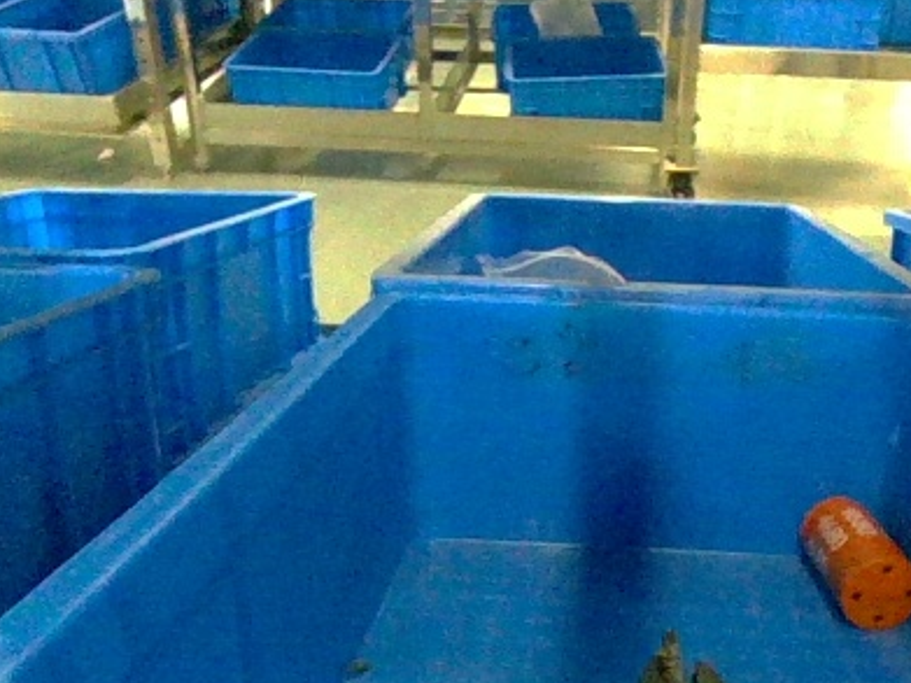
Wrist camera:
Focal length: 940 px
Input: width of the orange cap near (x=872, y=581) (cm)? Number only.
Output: 3.9
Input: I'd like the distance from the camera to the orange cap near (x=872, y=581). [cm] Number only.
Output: 49.2
